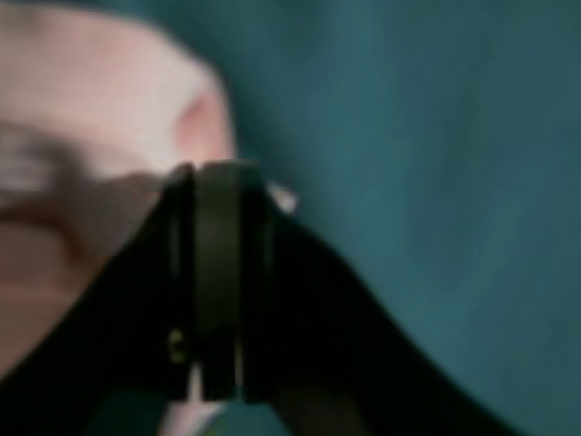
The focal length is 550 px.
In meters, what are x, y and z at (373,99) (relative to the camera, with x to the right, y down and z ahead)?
(0.023, -0.034, 0.163)

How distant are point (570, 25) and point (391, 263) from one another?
8.3 cm

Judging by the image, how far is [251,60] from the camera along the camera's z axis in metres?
0.164

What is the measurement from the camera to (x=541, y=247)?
158 mm

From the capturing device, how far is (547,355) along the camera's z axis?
0.155 meters

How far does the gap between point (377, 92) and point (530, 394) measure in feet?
0.302

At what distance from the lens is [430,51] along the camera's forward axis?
6.46 inches

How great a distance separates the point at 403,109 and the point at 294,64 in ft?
0.111

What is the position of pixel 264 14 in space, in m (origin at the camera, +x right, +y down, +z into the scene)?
(-0.008, -0.060, 0.165)

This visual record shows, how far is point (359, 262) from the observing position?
0.518 feet

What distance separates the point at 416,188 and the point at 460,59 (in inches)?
1.53

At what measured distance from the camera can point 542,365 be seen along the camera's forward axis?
0.155m

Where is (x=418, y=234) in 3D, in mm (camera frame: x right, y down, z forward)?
(35, 5, 159)

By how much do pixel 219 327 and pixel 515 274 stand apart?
9.8 cm

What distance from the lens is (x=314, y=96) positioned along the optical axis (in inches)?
6.40

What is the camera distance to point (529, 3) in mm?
166

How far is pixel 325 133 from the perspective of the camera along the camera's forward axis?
16.2cm

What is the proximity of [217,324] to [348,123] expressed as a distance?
8.7 centimetres
